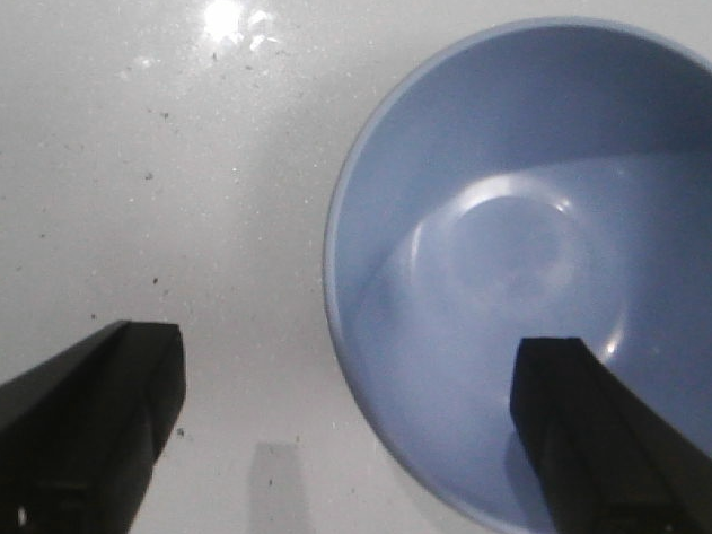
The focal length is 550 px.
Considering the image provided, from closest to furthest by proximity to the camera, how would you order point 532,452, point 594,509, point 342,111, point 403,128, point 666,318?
point 594,509 → point 532,452 → point 403,128 → point 666,318 → point 342,111

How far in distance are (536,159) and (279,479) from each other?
0.14 metres

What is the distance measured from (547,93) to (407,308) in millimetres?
86

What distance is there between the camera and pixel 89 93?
202 mm

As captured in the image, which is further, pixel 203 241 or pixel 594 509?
pixel 203 241

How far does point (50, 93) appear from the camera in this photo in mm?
202

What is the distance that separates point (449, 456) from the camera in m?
0.16

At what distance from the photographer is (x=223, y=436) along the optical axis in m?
0.20

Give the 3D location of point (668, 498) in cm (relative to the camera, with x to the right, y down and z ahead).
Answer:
(3.9, 2.9, 7.0)

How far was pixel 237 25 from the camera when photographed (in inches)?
8.10

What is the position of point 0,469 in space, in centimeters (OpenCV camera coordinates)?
(-4.2, 2.4, 6.8)

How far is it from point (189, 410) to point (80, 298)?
55 mm

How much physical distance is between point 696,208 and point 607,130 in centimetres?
3.7

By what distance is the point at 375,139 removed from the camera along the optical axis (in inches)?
5.96

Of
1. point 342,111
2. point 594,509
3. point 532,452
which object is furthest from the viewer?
point 342,111

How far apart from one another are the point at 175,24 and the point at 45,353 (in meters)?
0.13

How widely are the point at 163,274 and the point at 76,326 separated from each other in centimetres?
3.4

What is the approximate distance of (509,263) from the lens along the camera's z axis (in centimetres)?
20.1

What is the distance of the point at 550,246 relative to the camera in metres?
0.20

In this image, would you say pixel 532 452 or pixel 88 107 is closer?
pixel 532 452

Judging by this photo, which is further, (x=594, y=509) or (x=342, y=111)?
(x=342, y=111)

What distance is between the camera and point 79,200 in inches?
7.84

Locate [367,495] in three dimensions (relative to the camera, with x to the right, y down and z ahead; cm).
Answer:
(0.4, 7.8, 19.5)
